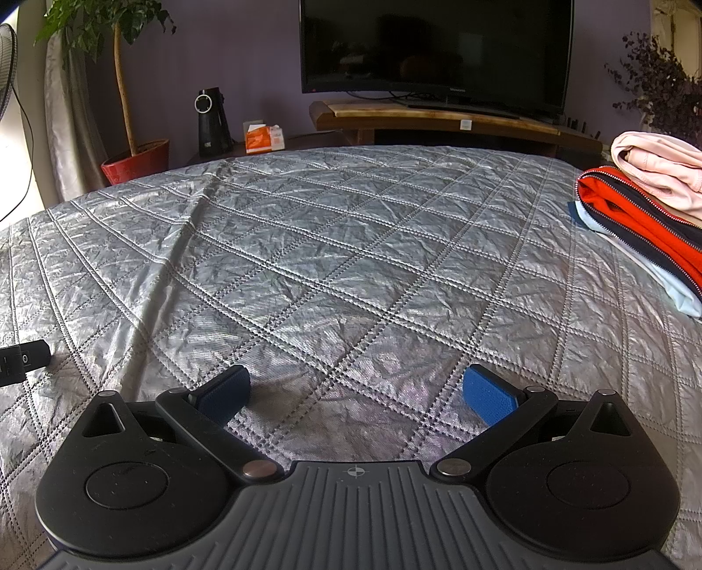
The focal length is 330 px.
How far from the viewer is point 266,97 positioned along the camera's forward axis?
1120 millimetres

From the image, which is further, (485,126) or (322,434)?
(485,126)

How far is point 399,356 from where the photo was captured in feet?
0.561

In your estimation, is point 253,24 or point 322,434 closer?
point 322,434

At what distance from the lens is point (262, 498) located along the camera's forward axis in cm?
5.1

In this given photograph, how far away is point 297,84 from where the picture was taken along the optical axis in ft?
3.661

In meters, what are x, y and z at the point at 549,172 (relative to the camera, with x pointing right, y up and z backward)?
(0.322, 0.210, -0.453)

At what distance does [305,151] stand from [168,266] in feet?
1.041

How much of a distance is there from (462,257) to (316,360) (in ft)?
0.470

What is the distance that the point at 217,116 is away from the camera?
3.087 feet

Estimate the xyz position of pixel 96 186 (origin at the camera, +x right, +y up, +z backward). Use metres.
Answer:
(-0.946, 0.404, -0.858)

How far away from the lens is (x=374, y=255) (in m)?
0.247

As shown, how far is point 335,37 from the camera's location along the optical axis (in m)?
0.795

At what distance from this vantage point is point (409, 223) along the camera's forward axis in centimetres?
28.7

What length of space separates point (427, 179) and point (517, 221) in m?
0.130

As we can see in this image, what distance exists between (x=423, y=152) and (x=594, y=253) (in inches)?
11.95

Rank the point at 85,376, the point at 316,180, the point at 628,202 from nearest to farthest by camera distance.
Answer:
the point at 85,376 → the point at 628,202 → the point at 316,180

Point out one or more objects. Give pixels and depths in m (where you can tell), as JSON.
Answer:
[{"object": "silver quilted bedspread", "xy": [342, 245], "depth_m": 0.260}, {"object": "TV", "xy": [435, 48], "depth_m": 0.855}, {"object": "pink garment", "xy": [662, 167]}]
